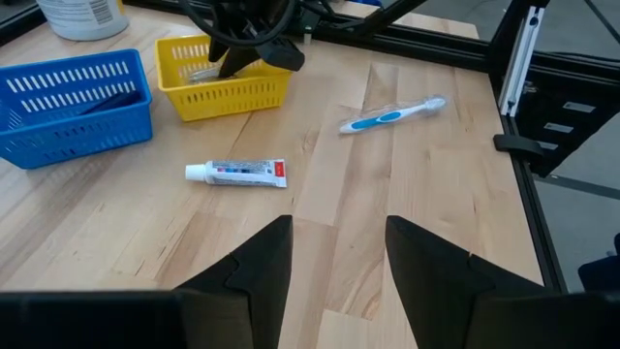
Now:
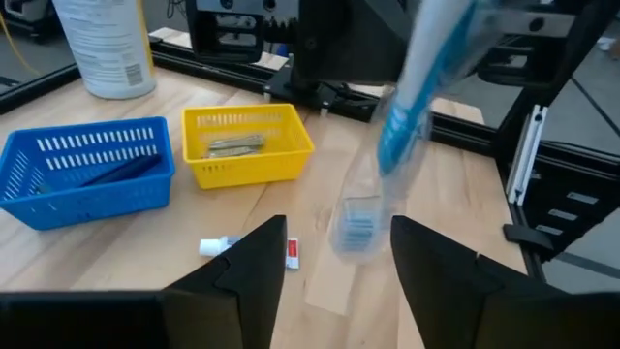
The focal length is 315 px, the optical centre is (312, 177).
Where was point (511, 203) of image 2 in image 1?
[503, 115]
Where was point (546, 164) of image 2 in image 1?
[542, 74]
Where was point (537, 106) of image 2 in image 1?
[532, 7]
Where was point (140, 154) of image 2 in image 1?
[118, 91]
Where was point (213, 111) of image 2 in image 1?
[188, 40]
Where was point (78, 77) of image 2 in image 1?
[44, 20]
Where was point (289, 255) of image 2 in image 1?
[276, 175]
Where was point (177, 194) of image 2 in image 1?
[160, 128]
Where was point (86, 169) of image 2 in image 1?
[65, 110]
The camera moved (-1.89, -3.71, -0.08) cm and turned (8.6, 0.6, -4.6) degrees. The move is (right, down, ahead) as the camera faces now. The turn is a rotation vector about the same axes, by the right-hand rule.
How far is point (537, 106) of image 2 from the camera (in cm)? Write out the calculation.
In image 1: (532, 7)
Lens distortion: small
Corrected for the turn = (532, 7) rotated by (-8.6, -0.6, 4.6) degrees = (524, 81)
Shift in y = 81 - 106 = -25 px
Pixels from centre = 81 - 177 = -96 px
Depth = (focal length × move down - pixels from centre × move ahead) / shift = (315 × (-3.71) - (-96) × (-0.08)) / (-25) = (-1168.65 - 7.68) / (-25) = -1176.33 / (-25) = 47.1 cm
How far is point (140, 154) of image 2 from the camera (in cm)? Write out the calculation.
In image 1: (118, 91)
Lens distortion: small
Corrected for the turn = (118, 91) rotated by (-8.6, -0.6, 4.6) degrees = (125, 125)
Shift in y = 125 - 154 = -29 px
Pixels from centre = 125 - 177 = -52 px
Depth = (focal length × move down - pixels from centre × move ahead) / shift = (315 × (-3.71) - (-52) × (-0.08)) / (-29) = (-1168.65 - 4.16) / (-29) = -1172.81 / (-29) = 40.4 cm
